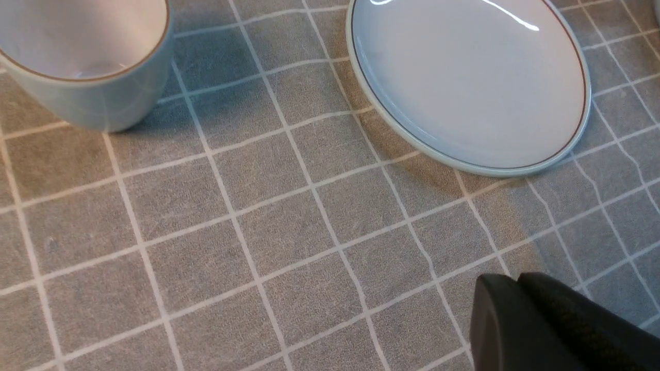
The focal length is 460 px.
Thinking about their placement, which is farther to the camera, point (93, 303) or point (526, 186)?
point (526, 186)

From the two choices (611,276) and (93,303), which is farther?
(611,276)

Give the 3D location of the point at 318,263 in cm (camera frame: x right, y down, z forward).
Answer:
(-0.7, 4.0, 25.8)

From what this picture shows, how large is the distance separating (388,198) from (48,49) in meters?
0.198

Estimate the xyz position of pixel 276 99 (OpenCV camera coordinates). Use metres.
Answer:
(-0.034, -0.056, 0.286)

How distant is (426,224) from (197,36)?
0.598 ft

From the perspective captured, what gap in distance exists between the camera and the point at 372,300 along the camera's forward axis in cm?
25.8

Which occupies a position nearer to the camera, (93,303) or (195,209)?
(93,303)

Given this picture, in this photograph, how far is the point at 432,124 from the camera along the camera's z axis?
0.296m

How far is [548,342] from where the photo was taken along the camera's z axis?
0.287ft

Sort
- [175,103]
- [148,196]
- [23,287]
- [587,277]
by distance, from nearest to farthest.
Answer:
[23,287] < [148,196] < [175,103] < [587,277]

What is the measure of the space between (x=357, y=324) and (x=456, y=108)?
156mm

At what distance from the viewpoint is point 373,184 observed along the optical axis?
0.283 meters

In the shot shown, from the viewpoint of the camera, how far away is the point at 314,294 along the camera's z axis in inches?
9.87

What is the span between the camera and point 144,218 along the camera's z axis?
0.796ft

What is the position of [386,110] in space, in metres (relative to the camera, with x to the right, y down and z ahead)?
(0.034, -0.050, 0.286)

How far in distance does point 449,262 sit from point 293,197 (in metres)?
0.101

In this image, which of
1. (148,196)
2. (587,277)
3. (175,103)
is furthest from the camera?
(587,277)

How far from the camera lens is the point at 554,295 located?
10.2cm

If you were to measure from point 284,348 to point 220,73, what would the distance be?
0.165 m

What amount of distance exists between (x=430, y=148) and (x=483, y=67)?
0.303ft

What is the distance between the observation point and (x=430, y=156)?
0.994 feet

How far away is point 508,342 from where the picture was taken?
0.088 metres
